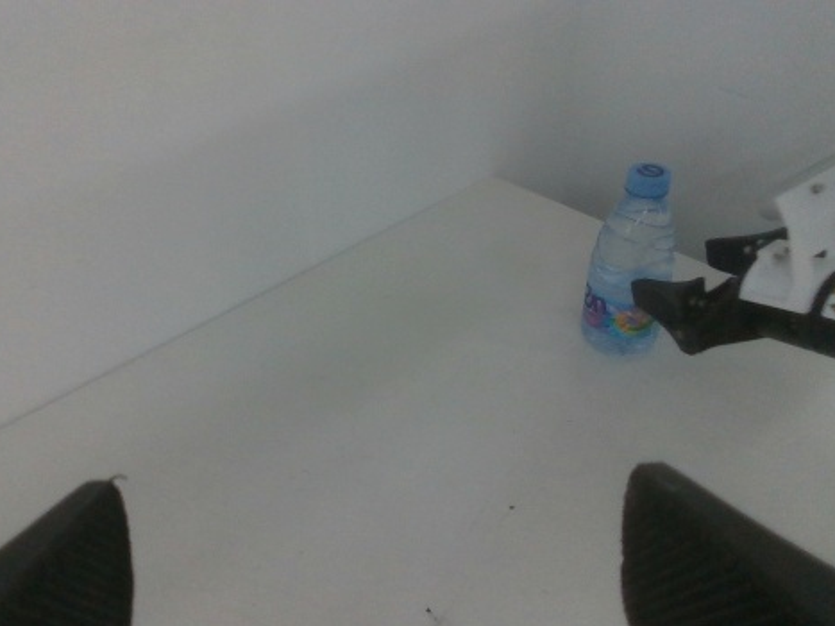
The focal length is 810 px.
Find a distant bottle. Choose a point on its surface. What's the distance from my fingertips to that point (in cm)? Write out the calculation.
Where the fingertips would meet: at (379, 533), depth ≈ 11.9 cm
Distant bottle: at (630, 269), depth ≈ 63.7 cm
Ahead = object depth − fingertip depth = 63.7 − 11.9 = 51.8 cm
Right of the fingertips ≈ 21.4 cm
Down from the fingertips ≈ -7.3 cm
Distance = √(ahead² + right² + down²) = √(51.8² + 21.4² + (-7.3)²) = 56.5 cm
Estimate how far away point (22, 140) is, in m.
0.580
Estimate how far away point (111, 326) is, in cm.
71.9
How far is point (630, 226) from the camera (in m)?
0.618
